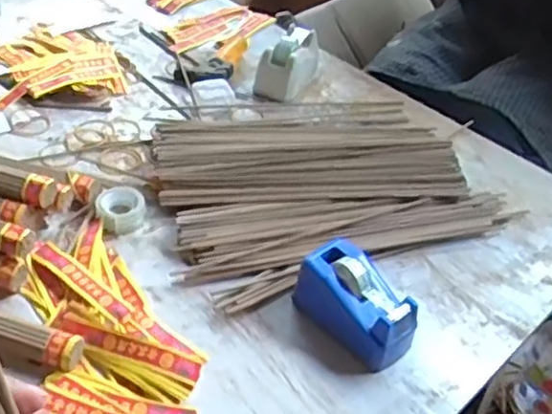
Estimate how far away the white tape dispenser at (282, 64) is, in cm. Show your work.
Opposite edges: (293, 28), (292, 100)
Real span: about 9.4 cm
Span in pixels = sqrt((293 - 292)^2 + (100 - 28)^2) = 72 px
Focal length: about 690 px
Depth = focal length * real span / span in pixels = 690 * 9.4 / 72 = 90.1 cm
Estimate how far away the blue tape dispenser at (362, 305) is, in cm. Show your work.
Opposite edges: (305, 257), (410, 348)
Real span: about 11.5 cm
Span in pixels = sqrt((410 - 305)^2 + (348 - 257)^2) = 139 px
Depth = focal length * real span / span in pixels = 690 * 11.5 / 139 = 57.1 cm
